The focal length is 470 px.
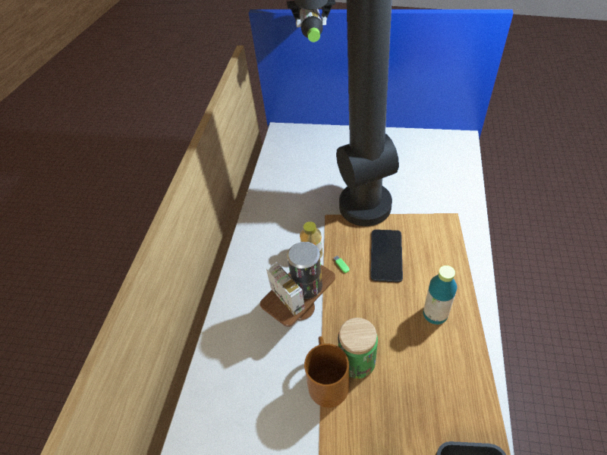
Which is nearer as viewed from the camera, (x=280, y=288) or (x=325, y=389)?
(x=325, y=389)

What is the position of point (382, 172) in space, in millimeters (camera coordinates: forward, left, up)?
(1110, -186, 131)

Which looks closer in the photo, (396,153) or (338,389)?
(338,389)

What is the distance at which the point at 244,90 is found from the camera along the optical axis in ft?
4.627

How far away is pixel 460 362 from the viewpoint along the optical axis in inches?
38.34

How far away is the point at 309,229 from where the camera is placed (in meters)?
1.098

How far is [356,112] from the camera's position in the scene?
1000 millimetres

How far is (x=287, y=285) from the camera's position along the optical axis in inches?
37.09

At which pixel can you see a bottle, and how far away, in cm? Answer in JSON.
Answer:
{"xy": [311, 23], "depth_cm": 114.1}

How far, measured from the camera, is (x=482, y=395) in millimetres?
927

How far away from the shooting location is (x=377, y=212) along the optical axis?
1.209 meters

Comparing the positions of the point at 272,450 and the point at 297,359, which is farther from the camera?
the point at 297,359

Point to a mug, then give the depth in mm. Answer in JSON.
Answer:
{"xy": [327, 371], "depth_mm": 978}

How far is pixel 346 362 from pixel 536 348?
1.138 m

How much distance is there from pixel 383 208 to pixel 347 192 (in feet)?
0.364

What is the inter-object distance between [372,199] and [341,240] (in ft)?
0.426

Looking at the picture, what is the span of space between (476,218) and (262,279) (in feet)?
1.886

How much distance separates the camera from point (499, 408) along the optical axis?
35.79 inches

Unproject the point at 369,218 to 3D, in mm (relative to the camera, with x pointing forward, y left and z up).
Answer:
(1201, -170, 22)

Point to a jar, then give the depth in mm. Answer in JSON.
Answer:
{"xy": [359, 346], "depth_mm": 878}
